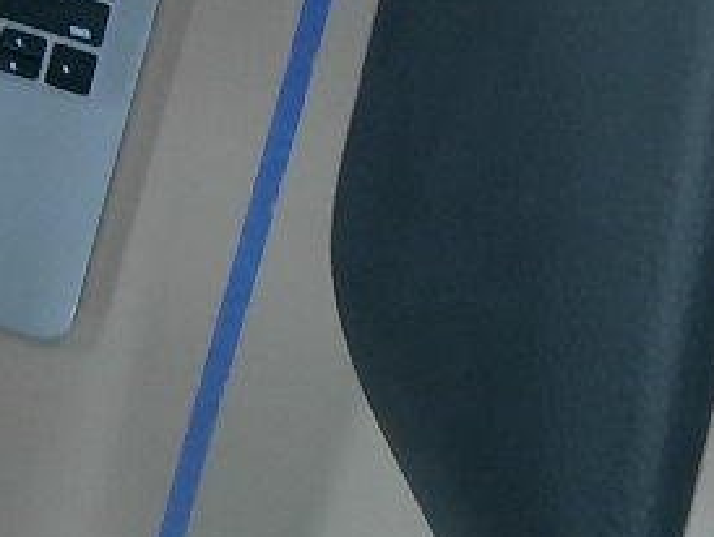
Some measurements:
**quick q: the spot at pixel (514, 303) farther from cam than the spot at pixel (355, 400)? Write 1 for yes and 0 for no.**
0

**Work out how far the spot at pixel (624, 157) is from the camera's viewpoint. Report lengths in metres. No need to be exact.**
0.14 meters.

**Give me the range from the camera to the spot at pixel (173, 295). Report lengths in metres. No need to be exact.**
The camera is 0.47 meters from the spot at pixel (173, 295).

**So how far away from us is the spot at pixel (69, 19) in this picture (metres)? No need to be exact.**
Approximately 0.44 meters.

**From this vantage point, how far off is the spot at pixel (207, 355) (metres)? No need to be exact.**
About 0.47 meters from the camera.

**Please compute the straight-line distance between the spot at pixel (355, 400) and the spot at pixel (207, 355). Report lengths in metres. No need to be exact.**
About 0.06 meters, straight-line.

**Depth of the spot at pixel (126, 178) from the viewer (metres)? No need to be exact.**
Maybe 0.46 meters.

